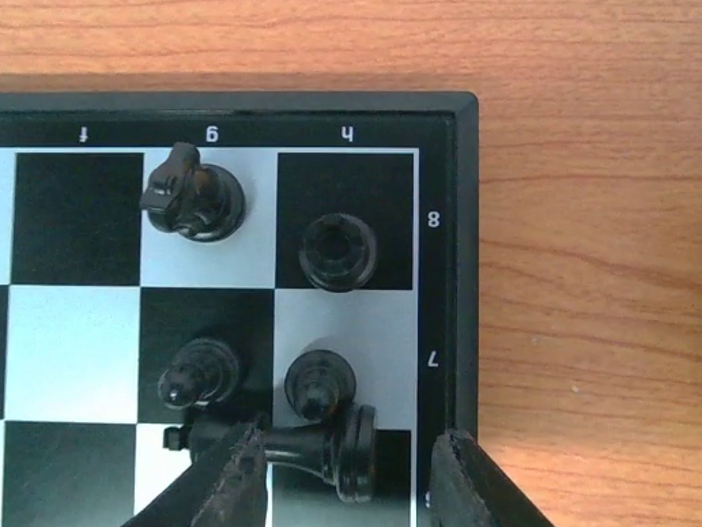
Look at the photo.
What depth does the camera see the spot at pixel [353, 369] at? about 0.121 m
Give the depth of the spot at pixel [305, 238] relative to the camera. about 0.117 m
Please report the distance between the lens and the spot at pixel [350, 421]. about 0.107 m
